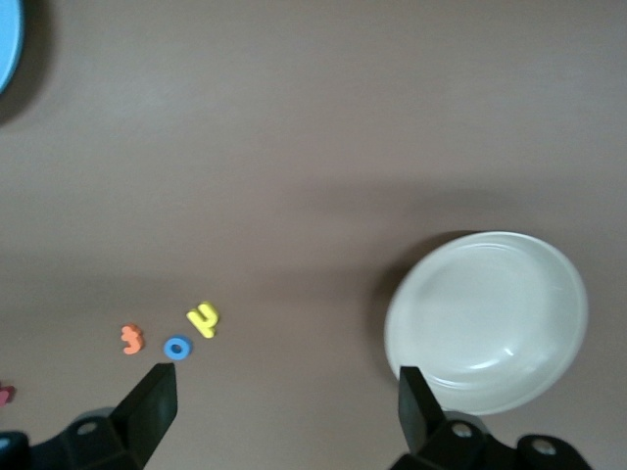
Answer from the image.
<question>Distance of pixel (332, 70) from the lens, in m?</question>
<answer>0.329 m</answer>
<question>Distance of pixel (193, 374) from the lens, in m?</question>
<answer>0.398 m</answer>
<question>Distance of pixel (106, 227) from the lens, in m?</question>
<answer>0.356 m</answer>
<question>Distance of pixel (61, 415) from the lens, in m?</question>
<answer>0.406 m</answer>
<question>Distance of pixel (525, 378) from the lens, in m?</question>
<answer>0.397 m</answer>
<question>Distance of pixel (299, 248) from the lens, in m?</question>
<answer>0.368 m</answer>
